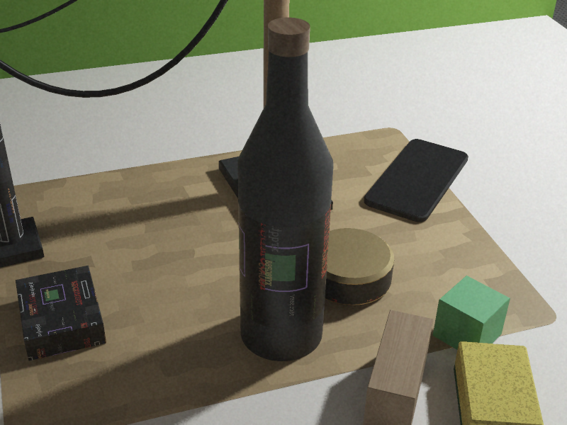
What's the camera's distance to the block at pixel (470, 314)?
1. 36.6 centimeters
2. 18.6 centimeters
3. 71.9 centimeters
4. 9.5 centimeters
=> 3
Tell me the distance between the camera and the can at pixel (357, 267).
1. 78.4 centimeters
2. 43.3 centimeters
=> 1
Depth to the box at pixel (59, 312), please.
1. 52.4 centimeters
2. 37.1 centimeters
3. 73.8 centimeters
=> 3
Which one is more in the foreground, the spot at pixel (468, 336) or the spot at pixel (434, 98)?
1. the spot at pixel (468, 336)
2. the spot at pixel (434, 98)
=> 1
